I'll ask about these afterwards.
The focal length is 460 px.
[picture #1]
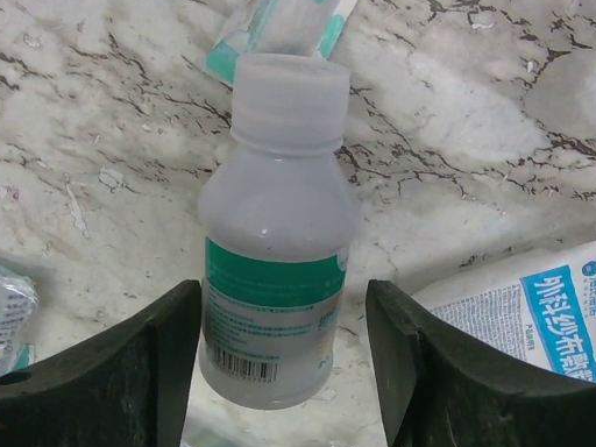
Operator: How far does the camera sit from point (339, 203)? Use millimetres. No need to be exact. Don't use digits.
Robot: one hundred twenty-two millimetres
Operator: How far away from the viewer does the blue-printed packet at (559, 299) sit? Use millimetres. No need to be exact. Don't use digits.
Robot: one hundred sixty-five millimetres
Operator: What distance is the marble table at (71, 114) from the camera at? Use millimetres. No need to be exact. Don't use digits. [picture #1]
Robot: one hundred thirty-seven millimetres
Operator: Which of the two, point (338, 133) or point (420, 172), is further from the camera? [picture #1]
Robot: point (420, 172)
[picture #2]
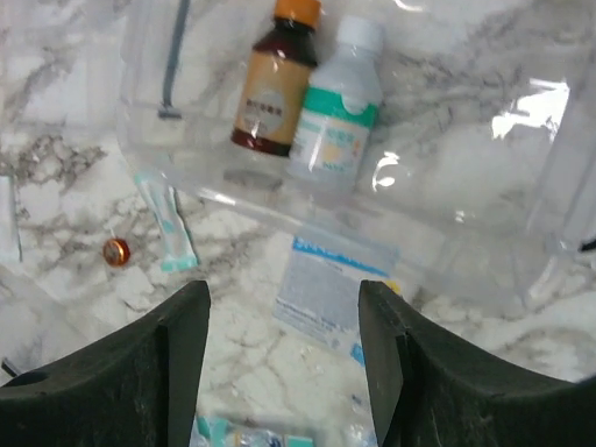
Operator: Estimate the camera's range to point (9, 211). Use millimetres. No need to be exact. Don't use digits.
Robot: four hundred fifty-eight millimetres
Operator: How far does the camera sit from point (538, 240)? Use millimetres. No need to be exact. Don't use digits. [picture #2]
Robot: two hundred seventy-two millimetres
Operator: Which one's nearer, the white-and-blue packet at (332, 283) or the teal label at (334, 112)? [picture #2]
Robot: the teal label
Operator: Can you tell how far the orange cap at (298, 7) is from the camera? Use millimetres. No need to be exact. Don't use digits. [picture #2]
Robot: two hundred seventy-seven millimetres
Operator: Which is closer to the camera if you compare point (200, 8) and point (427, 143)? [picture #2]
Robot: point (427, 143)
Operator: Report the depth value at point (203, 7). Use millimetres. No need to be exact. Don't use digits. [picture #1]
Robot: one hundred twenty-six millimetres
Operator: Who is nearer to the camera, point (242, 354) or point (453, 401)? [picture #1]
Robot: point (453, 401)
